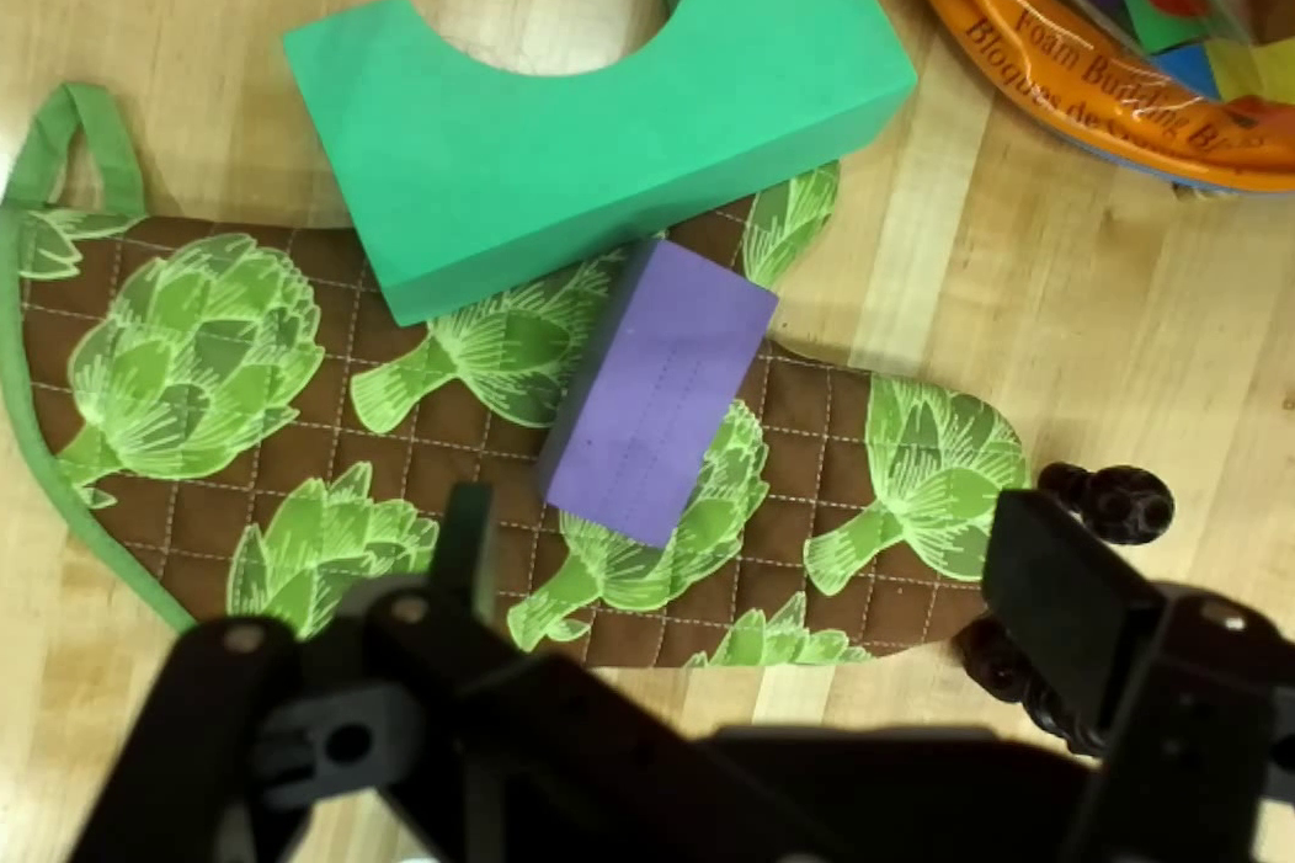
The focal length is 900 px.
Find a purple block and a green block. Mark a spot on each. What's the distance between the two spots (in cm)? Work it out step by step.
Purple block: at (685, 323), depth ≈ 24.0 cm
Green block: at (510, 171), depth ≈ 23.4 cm
Offset in the image plane ≈ 6.0 cm
Depth offset = 24.0 − 23.4 = 0.6 cm
Total distance = √(offset in the image plane² + depth offset²) = √(6.0² + 0.6²) = 6.0 cm
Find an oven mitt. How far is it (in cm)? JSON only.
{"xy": [252, 427], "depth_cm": 26.5}
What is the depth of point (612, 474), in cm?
24.5
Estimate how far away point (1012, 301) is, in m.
0.32
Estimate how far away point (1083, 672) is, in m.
0.13
